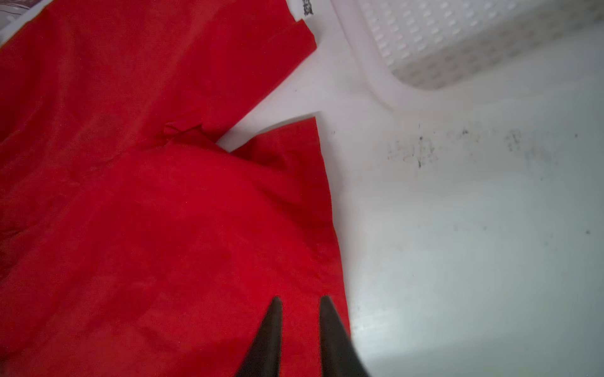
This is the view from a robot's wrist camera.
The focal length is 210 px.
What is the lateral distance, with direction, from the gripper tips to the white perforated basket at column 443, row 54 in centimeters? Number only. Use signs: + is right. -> 14.0
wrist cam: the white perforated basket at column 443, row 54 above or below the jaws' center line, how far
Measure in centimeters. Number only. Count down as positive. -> -10.2
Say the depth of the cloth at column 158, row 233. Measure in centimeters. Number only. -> 23.7
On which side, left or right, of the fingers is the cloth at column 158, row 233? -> left
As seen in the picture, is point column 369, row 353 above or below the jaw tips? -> below
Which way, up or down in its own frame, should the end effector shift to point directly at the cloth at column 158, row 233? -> down
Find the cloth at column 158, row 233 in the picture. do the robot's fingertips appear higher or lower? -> lower
